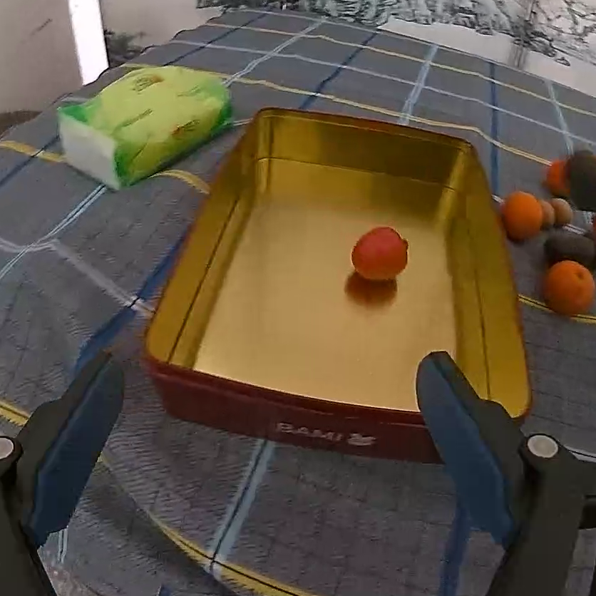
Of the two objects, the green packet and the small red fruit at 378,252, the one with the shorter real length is the small red fruit.
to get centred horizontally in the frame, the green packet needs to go right.
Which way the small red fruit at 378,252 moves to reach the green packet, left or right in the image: left.
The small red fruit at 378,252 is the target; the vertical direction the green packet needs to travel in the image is down.
